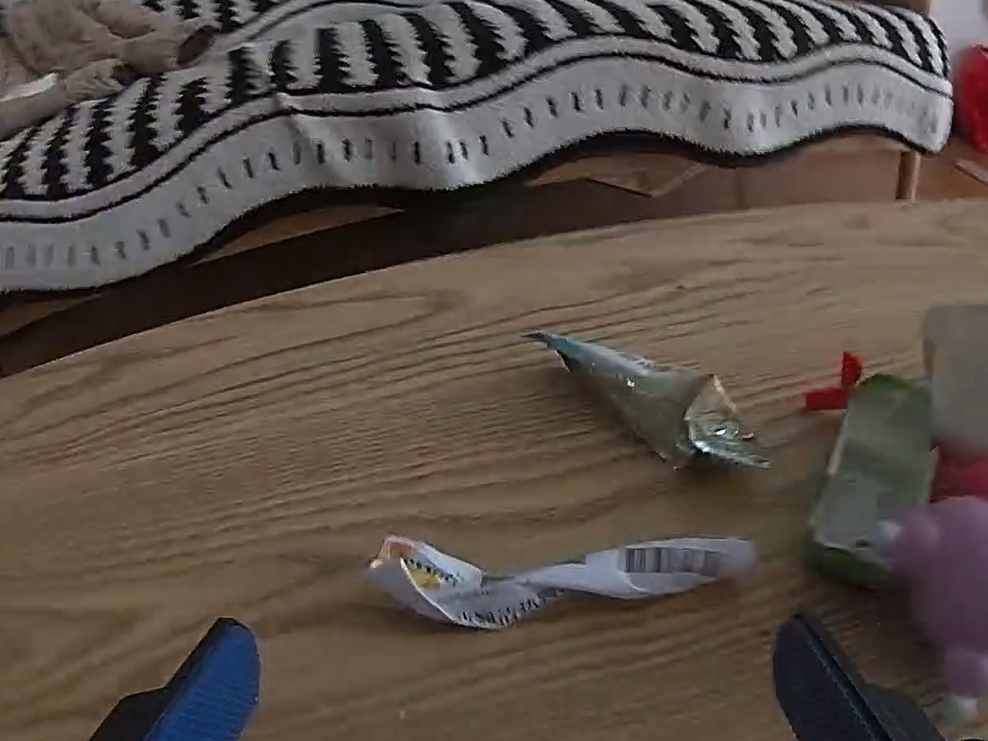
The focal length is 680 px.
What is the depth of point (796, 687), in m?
0.100
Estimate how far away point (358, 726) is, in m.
0.172
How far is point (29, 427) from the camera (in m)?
0.284
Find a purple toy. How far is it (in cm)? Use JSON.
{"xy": [987, 582], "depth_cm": 14.2}
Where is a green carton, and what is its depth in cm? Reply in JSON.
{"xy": [871, 483], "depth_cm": 18.9}
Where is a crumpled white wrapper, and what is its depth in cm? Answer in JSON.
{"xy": [562, 579], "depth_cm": 19.1}
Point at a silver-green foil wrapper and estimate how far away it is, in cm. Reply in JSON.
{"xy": [662, 411], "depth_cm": 23.4}
